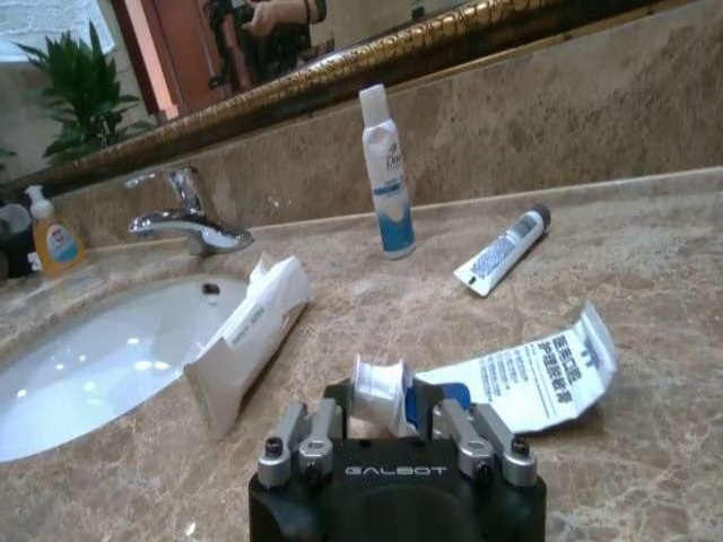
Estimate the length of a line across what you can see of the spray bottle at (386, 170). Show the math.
Actual span ≈ 3.9 cm
Endpoints: (367, 174), (404, 167)
Span in pixels = √((404 − 367)² + (174 − 167)²) = 38 px
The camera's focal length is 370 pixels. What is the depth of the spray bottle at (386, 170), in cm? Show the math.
Depth = focal length × actual span / span in pixels = 370 × 3.9 / 38 = 38.0 cm
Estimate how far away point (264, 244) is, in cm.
60.3
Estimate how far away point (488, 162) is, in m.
0.47
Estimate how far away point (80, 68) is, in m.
1.06
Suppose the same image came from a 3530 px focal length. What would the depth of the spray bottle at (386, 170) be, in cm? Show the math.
Depth = focal length × actual span / span in pixels = 3530 × 3.9 / 38 = 362.3 cm
